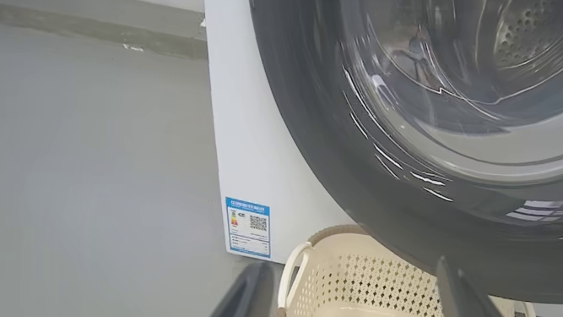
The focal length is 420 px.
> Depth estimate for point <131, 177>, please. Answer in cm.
82.2 cm
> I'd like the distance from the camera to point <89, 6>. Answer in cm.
126.0 cm
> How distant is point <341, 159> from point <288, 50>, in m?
0.119 m
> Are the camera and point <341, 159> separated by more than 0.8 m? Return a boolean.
false
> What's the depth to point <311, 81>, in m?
0.427 m
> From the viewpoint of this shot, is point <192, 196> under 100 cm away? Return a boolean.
true
